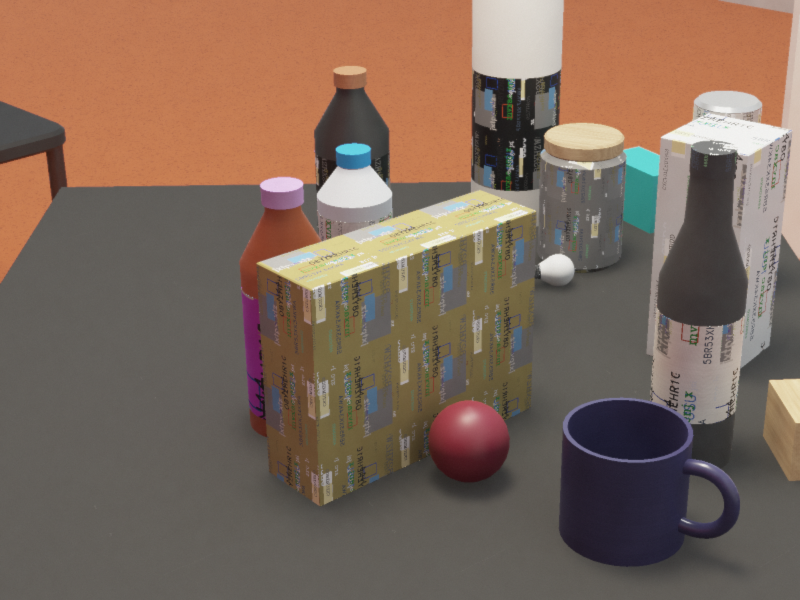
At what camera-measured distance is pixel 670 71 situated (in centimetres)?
418.9

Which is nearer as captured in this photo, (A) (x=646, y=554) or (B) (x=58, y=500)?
(A) (x=646, y=554)

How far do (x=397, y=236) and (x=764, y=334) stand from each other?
0.360 meters

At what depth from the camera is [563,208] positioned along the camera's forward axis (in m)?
1.284

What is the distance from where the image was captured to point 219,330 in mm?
1210

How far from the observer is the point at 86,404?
3.588ft

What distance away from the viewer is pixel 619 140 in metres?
1.273

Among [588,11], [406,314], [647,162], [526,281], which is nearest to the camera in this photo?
[406,314]

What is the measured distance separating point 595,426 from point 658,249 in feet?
0.757

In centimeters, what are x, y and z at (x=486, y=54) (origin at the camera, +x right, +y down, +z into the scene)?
(8.3, -23.6, 135.2)

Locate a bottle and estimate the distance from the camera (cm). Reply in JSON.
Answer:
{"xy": [703, 308], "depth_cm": 93.7}

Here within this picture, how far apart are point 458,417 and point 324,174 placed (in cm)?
39.5

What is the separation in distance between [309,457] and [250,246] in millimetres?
159

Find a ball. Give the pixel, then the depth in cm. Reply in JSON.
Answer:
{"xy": [468, 441], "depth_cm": 95.1}

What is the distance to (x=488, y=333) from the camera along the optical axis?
1017mm

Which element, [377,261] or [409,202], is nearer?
[377,261]

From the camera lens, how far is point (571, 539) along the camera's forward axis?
2.974ft

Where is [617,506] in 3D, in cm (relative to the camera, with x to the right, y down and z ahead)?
(13.5, 12.8, 87.3)

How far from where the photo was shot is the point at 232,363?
45.41 inches
